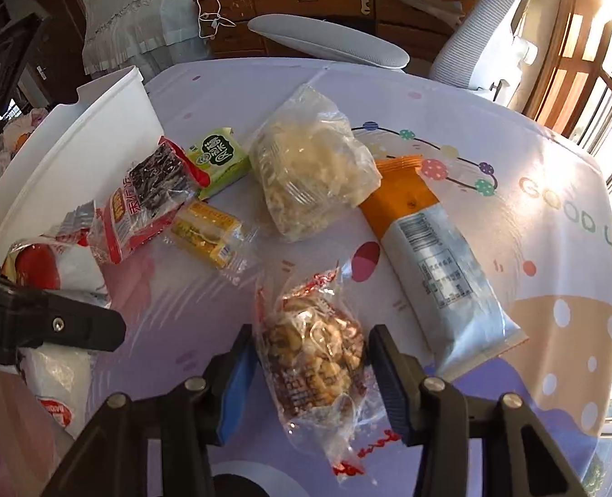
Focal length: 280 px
range to the chair located at (331,42) = 270 millimetres
farther item, point (399,405) vs the pale puffed-rice bag located at (313,173) = the pale puffed-rice bag located at (313,173)
point (297,403) distance to camera = 88 millimetres
lens-to-orange-white packet located at (435,264) distance = 119 millimetres
point (264,348) observed depth = 101 millimetres
the pale puffed-rice bag located at (313,173) distance from the orange-white packet located at (435,264) = 72 millimetres
depth of point (411,122) = 199 millimetres
point (490,110) camera distance = 200 millimetres
